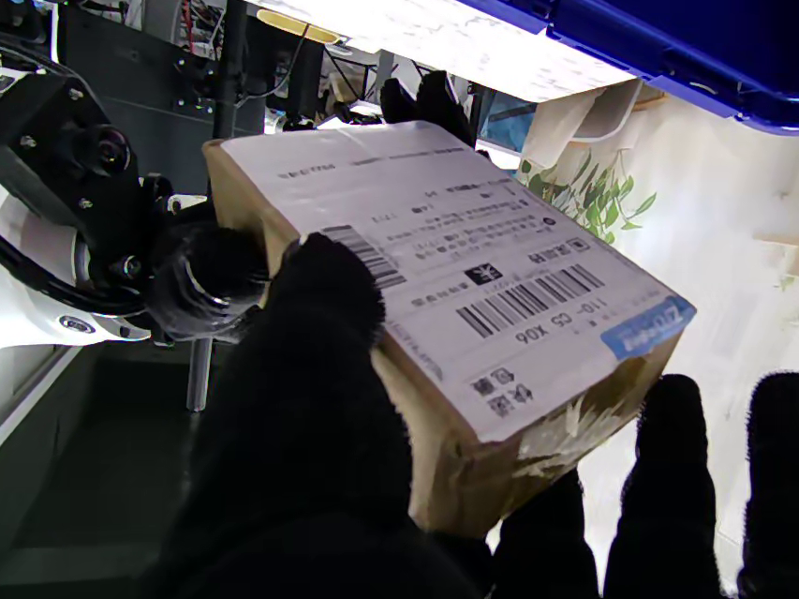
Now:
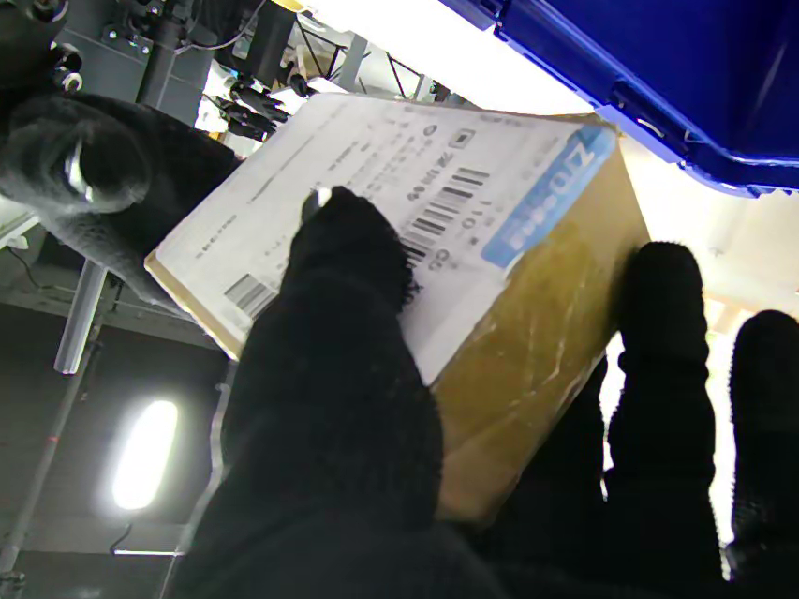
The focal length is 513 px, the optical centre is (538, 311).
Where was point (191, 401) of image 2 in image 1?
hidden
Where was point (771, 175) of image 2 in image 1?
out of view
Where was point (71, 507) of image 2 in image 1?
hidden
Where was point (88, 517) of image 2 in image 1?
hidden
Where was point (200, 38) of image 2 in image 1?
[253, 88]
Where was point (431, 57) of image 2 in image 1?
[465, 59]
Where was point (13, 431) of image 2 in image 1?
[154, 470]
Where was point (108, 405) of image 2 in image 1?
hidden
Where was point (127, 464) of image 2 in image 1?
hidden
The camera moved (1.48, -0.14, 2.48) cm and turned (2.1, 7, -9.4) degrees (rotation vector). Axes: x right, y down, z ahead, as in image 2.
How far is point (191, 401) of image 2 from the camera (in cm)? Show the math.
Same point in image 1: hidden, so can't triangulate
Depth ≈ 389.2 cm
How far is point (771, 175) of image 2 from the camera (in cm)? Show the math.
Same point in image 1: out of view, so can't triangulate
Depth ≈ 29.1 cm
